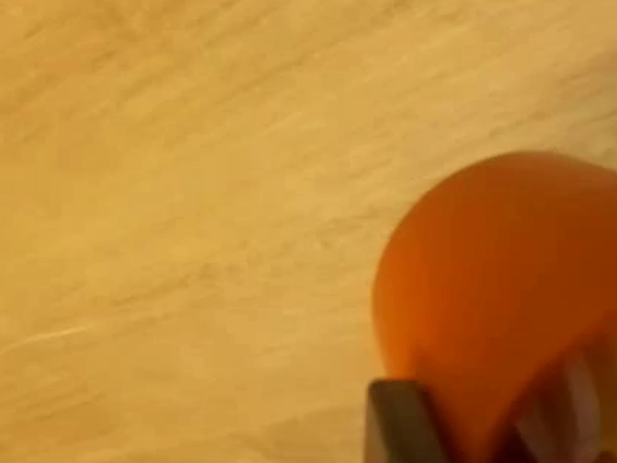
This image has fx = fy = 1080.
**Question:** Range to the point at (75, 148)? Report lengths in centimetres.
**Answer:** ~33.6 centimetres

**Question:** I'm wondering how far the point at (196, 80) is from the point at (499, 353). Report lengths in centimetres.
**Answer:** ~17.5 centimetres

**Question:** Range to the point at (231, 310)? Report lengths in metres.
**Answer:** ~0.372 metres

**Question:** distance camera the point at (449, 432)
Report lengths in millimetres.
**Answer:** ~157 millimetres

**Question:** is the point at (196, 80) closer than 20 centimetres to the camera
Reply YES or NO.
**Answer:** NO

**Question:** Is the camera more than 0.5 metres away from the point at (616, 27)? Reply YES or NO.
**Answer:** NO

